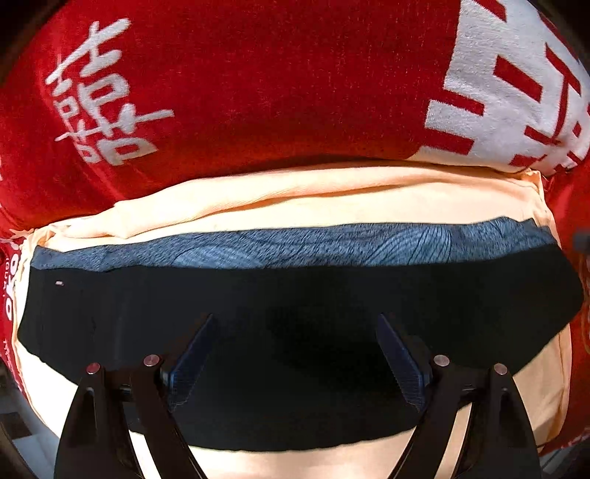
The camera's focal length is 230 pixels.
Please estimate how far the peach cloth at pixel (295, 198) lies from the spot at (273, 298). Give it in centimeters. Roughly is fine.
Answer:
around 8 cm
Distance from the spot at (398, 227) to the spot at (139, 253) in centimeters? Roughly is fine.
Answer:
around 24 cm
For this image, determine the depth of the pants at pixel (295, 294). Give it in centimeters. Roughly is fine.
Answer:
around 16 cm
